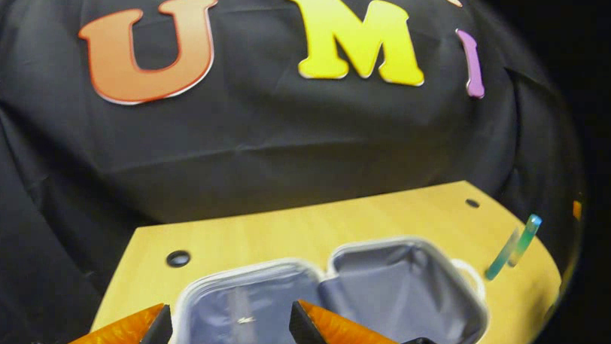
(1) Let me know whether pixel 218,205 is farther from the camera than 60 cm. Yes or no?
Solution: No
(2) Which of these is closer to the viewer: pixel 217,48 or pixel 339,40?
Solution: pixel 217,48
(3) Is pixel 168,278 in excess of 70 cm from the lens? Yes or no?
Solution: No
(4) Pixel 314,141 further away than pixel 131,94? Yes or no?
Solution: Yes
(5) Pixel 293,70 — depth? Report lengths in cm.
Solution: 43.6
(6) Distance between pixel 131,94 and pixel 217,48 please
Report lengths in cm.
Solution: 19.2
